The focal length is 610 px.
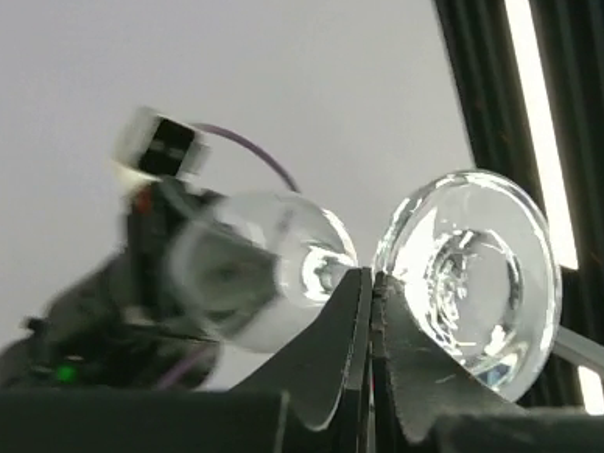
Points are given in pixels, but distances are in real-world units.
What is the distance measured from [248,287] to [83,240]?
1.592ft

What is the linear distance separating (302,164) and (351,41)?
0.177m

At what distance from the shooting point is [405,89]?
2.780ft

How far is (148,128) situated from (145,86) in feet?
1.173

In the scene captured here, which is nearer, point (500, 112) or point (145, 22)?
point (145, 22)

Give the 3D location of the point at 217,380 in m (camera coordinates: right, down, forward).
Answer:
(-0.116, 0.214, 0.869)

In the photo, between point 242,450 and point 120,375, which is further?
point 120,375

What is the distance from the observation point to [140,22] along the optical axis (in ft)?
2.389

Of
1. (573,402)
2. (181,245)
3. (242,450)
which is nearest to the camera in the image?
(242,450)

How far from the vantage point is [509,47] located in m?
2.318

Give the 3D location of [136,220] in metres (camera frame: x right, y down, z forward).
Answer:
(-0.102, -0.004, 0.388)

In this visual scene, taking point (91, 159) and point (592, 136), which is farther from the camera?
point (592, 136)

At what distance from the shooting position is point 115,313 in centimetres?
40.0

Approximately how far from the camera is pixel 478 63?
2.531 metres

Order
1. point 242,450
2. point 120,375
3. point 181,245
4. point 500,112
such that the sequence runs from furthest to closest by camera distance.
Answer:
point 500,112 → point 120,375 → point 181,245 → point 242,450

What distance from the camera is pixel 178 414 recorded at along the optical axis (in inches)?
1.38

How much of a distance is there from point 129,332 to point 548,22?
6.933 ft

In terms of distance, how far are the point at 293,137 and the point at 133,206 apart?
1.457ft

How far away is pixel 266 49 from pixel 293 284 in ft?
1.682

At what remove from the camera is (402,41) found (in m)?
0.830

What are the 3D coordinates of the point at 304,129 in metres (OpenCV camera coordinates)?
(0.004, -0.129, 0.815)

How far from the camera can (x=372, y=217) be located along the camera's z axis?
878 mm

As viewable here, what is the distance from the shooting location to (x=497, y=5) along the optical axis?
227.9 cm
